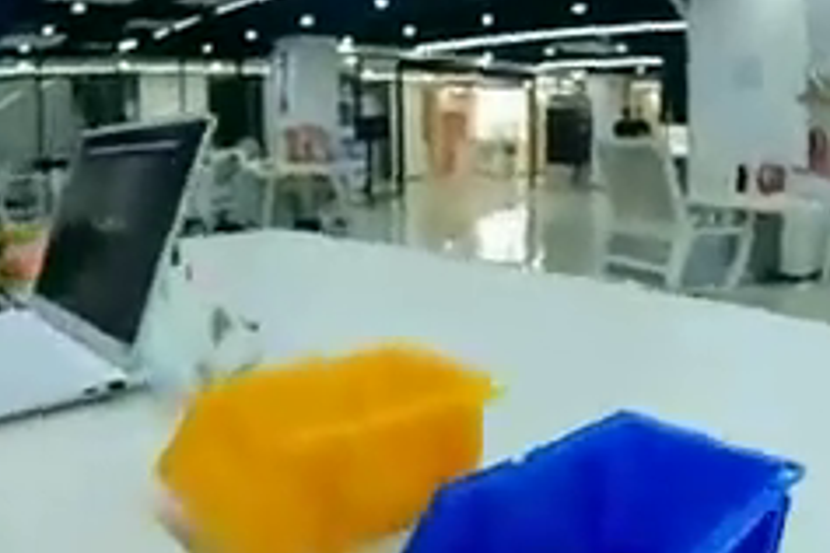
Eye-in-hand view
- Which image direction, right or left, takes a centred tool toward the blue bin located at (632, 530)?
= right
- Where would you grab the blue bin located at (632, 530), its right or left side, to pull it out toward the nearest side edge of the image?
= right
